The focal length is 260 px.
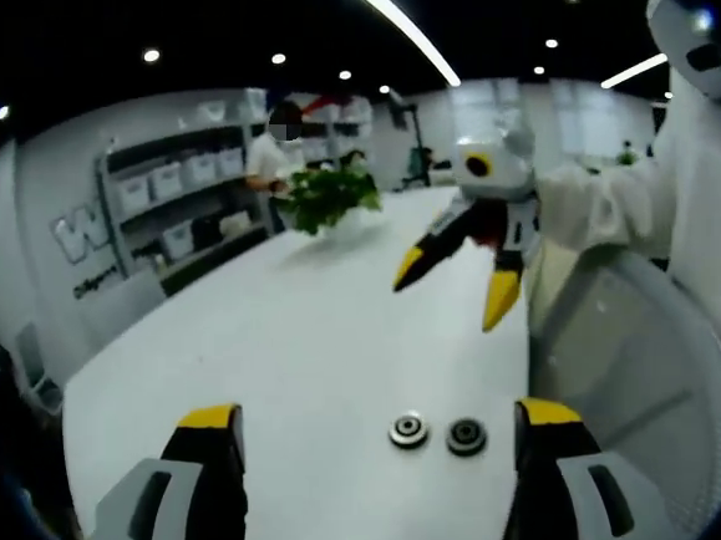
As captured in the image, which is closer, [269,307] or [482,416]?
[482,416]

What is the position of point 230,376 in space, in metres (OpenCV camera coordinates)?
(-0.234, 0.187, 0.405)

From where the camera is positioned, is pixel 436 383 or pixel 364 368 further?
pixel 364 368

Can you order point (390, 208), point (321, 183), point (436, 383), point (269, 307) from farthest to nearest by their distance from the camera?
point (390, 208) → point (321, 183) → point (269, 307) → point (436, 383)

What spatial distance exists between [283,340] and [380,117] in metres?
5.30

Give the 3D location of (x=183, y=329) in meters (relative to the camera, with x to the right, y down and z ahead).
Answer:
(-0.500, 0.159, 0.610)

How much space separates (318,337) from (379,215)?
3.007ft

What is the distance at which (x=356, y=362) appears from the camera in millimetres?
387

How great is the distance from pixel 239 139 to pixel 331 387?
2.99 m

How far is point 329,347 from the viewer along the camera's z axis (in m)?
0.43

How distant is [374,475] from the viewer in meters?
0.21

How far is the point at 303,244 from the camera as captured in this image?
3.558 ft

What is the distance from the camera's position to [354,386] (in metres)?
0.34

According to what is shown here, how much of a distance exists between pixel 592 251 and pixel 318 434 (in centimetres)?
42.5

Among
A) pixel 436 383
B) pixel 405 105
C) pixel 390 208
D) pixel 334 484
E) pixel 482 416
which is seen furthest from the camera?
pixel 405 105

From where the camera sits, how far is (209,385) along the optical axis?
388mm

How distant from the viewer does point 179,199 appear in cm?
214.1

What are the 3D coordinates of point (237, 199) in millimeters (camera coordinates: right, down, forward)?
(-1419, -818, 2736)

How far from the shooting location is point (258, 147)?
1.58 m

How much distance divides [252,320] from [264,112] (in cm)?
268.3

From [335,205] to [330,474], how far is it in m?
0.77

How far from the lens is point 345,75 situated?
129.36 inches

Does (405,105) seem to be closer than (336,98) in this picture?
Yes
